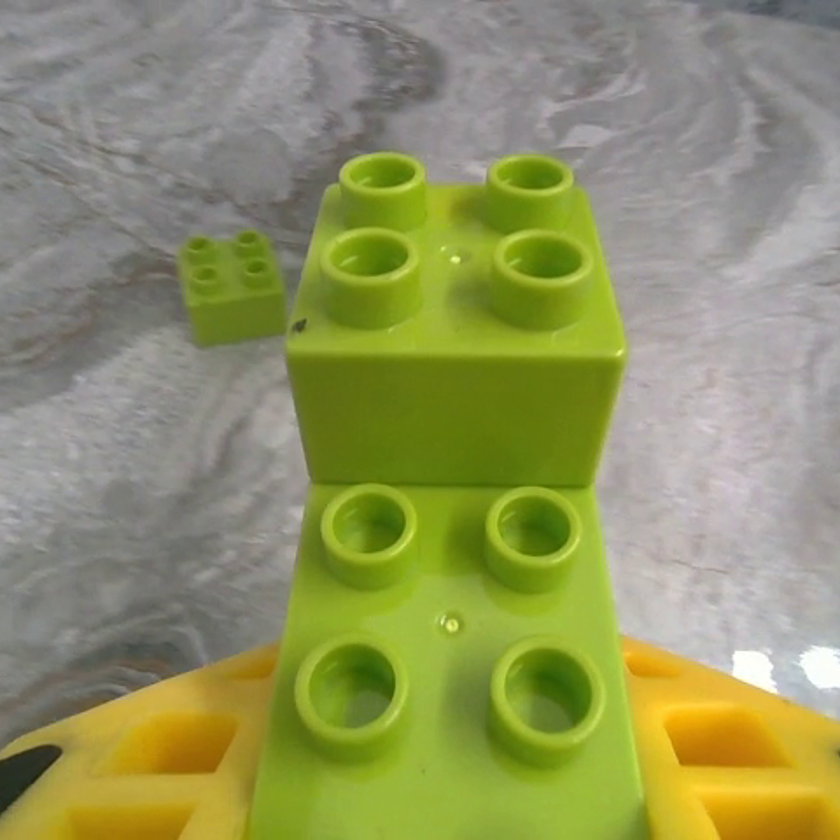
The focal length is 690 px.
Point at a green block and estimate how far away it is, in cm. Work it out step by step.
Location: (448, 700)
Endpoints: (279, 662), (620, 662)
Size in pixels = 620 − 279 = 341 px
Real size ≈ 3.0 cm
Distance from the camera = focal length × real size / size in pixels = 690 × 3.0 / 341 = 6.1 cm
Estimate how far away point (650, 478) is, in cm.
21.3
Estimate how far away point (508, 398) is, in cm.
6.6
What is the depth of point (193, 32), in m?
0.39
